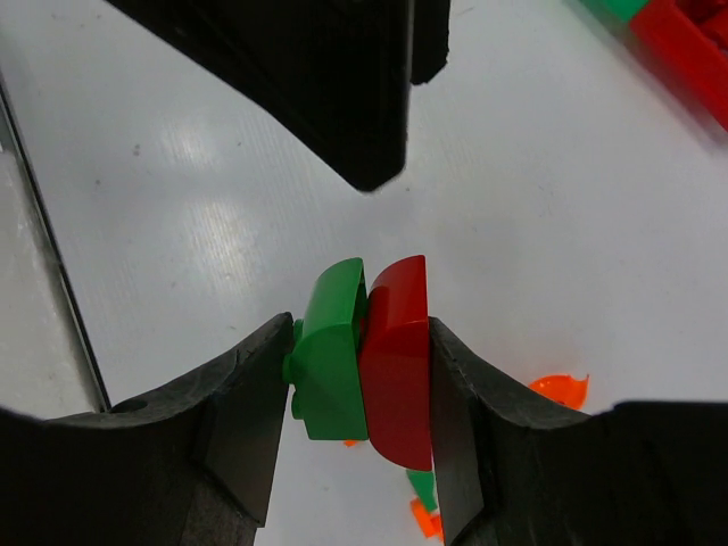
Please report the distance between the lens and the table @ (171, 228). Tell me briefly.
Close to 14.1 inches.

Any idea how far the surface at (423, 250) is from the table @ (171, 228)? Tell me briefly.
roughly 8.1 inches

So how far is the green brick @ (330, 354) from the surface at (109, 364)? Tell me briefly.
Somewhere around 12.2 inches.

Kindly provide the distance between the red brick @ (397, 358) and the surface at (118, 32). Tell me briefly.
The distance is about 15.7 inches.

